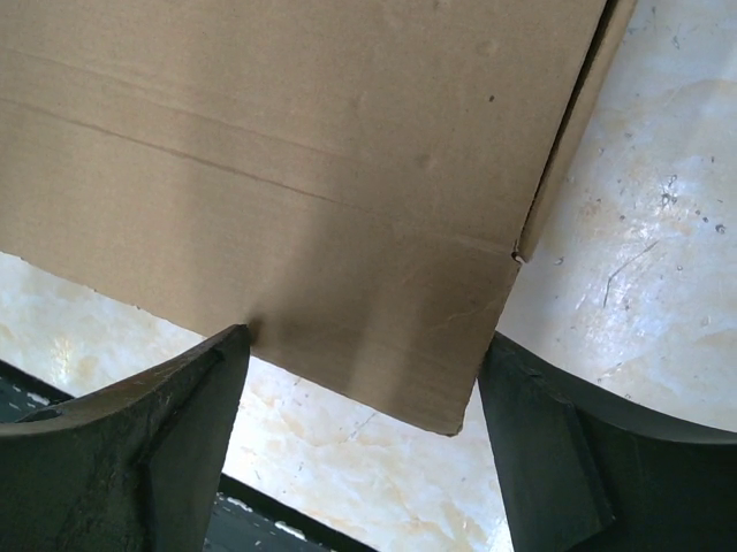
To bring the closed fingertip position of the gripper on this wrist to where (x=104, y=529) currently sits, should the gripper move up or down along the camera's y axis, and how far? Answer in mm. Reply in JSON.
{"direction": "down", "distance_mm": 19}

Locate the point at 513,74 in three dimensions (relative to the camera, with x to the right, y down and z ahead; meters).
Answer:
(0.036, -0.051, 0.111)

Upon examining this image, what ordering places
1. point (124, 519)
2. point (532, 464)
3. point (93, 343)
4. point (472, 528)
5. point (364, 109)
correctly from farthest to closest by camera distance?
point (93, 343) → point (472, 528) → point (364, 109) → point (532, 464) → point (124, 519)

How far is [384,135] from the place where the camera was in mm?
124

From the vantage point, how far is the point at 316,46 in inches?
4.92

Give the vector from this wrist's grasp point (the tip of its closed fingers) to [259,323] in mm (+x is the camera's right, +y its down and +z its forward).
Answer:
(-32, -6, 0)

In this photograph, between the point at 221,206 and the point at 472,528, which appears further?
the point at 472,528

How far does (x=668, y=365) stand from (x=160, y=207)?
0.656 ft

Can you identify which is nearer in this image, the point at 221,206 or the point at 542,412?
the point at 542,412

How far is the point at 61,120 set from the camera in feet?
0.512

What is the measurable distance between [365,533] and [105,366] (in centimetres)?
19.2

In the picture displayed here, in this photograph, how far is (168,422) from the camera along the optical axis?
8.9 cm

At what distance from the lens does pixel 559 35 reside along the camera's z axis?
106 millimetres

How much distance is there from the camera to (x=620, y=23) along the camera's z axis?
106mm

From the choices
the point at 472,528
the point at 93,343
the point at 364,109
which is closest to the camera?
the point at 364,109

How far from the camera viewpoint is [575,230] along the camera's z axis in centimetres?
17.6

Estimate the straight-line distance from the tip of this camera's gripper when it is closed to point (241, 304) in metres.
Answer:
0.040

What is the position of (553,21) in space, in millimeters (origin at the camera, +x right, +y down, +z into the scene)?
(44, -61, 106)

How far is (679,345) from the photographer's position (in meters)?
0.175

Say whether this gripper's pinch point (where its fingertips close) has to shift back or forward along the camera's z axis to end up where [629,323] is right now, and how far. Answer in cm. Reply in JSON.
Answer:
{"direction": "forward", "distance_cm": 3.0}

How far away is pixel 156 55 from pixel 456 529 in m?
0.246

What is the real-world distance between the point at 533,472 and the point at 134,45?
167 millimetres

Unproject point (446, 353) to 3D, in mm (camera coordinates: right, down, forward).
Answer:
(23, 21, 131)

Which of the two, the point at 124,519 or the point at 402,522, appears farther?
the point at 402,522

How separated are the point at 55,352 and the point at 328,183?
0.894 ft

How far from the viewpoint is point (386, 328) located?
0.444 ft
